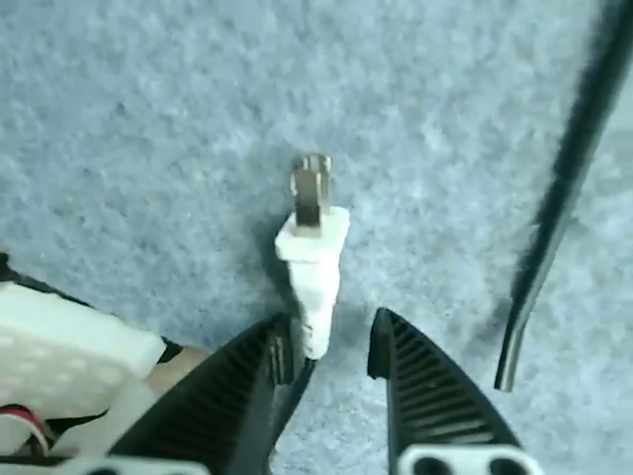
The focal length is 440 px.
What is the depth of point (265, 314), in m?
0.131
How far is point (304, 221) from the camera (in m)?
0.104
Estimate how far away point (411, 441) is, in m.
0.080
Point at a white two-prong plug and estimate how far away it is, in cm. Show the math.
Pixel: (311, 239)
Opposite edges: (276, 250), (339, 261)
Size in pixels = √((339 − 276)² + (261 − 250)²) = 64 px
Physical size ≈ 1.5 cm
Distance = focal length × physical size / size in pixels = 440 × 1.5 / 64 = 10.3 cm
